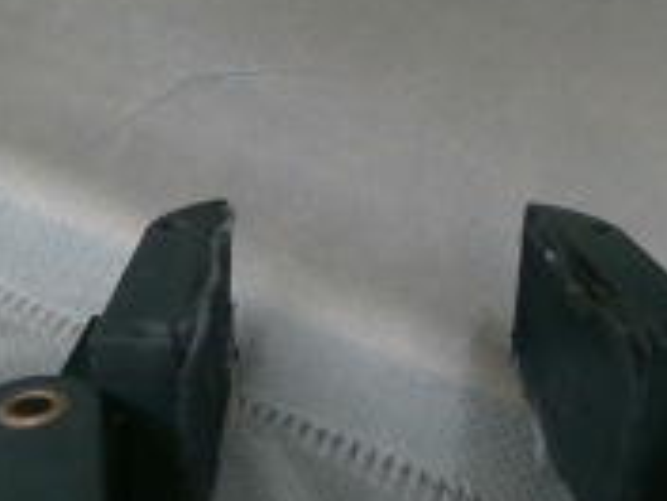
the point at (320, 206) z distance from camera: 13.6 cm
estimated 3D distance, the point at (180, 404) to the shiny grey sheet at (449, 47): 10.7 cm
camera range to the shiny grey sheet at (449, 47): 15.8 cm
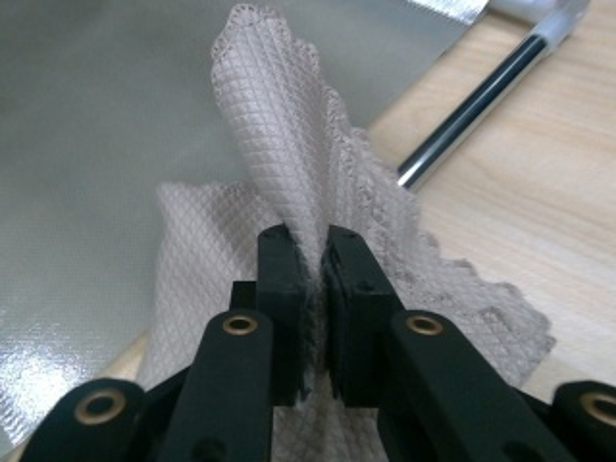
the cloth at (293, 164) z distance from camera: 10.3 cm
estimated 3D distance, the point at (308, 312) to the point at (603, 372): 8.8 cm
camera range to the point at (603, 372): 12.0 cm
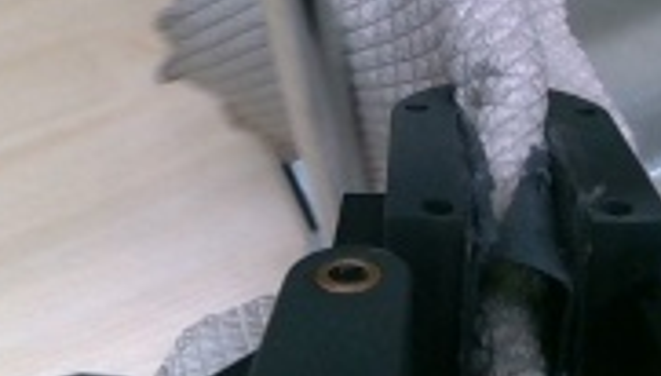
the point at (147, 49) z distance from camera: 25.1 cm
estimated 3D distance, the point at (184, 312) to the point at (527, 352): 13.0 cm
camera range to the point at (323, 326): 6.7 cm
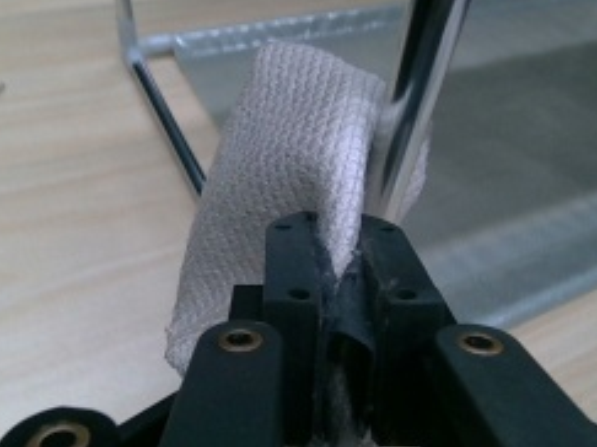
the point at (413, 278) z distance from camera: 8.6 cm
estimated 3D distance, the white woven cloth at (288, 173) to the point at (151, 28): 30.2 cm
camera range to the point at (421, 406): 8.1 cm
